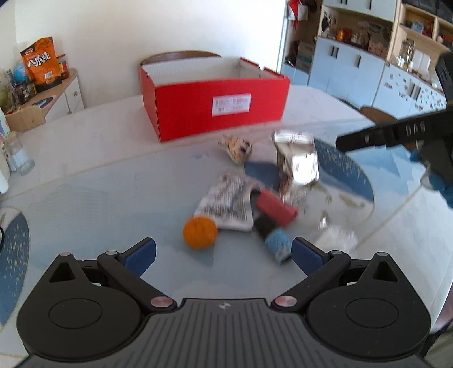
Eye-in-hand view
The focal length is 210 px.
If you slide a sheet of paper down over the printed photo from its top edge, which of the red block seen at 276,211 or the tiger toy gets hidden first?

the tiger toy

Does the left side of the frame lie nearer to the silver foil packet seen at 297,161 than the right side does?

no

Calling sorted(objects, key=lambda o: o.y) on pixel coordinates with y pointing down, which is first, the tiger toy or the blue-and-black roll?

the tiger toy

